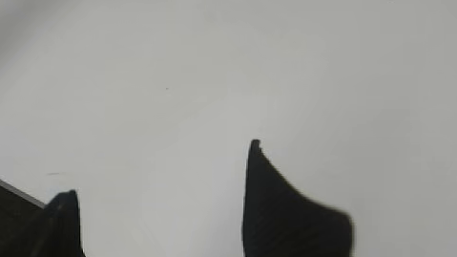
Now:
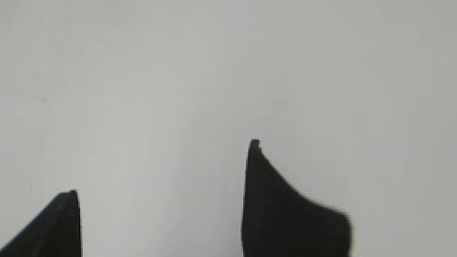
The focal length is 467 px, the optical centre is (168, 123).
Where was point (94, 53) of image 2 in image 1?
[227, 58]
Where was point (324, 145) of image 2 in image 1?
[452, 214]
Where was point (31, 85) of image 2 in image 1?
[160, 74]
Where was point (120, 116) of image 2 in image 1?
[238, 124]
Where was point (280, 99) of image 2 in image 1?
[413, 152]
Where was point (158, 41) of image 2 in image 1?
[293, 60]
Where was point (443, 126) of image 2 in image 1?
out of view
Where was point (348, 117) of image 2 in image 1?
out of view
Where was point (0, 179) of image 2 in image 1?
[113, 154]
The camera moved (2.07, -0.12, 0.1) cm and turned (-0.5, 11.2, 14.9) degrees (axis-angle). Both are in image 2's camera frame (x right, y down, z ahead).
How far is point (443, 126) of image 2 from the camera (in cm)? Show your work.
Match in image 1: out of view, so can't triangulate
Depth by eye ≈ 39.9 cm
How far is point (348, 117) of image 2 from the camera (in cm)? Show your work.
Match in image 1: out of view, so can't triangulate
Depth by eye ≈ 40.4 cm
